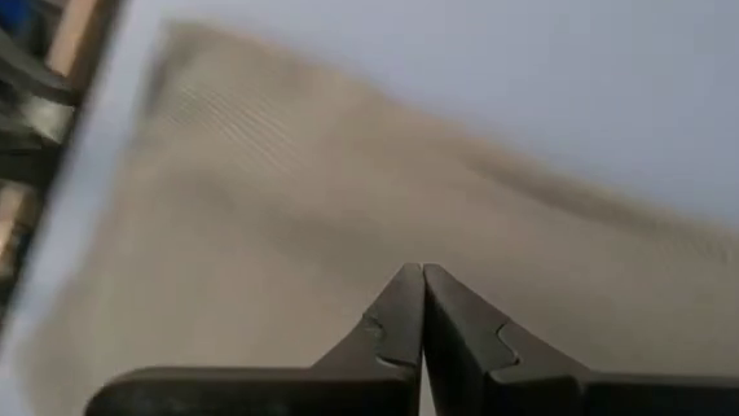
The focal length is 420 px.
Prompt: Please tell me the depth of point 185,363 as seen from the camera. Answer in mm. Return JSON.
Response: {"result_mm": 262}

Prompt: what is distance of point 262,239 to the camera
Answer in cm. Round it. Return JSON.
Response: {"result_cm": 24}

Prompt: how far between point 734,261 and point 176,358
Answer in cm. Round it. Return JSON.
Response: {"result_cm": 28}

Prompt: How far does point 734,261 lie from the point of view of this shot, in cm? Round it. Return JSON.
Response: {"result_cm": 11}

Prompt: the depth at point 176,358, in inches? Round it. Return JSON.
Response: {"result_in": 11}

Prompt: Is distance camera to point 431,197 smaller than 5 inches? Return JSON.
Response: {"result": false}

